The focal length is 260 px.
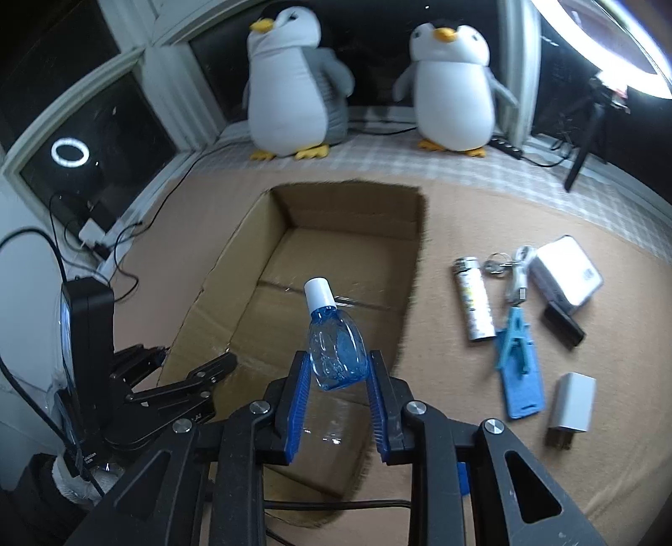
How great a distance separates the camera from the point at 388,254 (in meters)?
0.24

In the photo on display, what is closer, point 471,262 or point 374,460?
point 374,460

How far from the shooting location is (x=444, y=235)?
0.824 ft

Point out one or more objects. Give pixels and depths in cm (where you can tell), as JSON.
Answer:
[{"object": "silver tube", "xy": [473, 298], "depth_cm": 20.1}, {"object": "black block", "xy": [563, 324]}, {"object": "open cardboard box", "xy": [414, 235], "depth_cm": 24.1}, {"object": "white cable", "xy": [521, 273]}, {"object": "blue clip", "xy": [515, 327], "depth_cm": 17.4}, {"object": "white charger", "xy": [571, 405]}]

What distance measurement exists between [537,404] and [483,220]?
19.9 cm

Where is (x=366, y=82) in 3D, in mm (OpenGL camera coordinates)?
(55, 390, -367)

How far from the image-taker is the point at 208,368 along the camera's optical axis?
0.609 feet

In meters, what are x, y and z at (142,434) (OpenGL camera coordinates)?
(-0.113, -0.083, -0.100)

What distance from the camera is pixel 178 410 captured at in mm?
131

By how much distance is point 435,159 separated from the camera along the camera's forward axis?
1.055 ft

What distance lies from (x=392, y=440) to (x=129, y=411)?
160mm

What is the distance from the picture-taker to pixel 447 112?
0.26 meters

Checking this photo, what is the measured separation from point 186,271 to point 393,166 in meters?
0.32

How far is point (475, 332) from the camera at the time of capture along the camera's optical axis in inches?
7.38

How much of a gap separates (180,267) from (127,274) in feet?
0.53

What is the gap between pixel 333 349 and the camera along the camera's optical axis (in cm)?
12.1

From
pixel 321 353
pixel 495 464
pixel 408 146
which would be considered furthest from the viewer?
pixel 408 146

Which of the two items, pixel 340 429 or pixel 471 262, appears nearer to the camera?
pixel 340 429
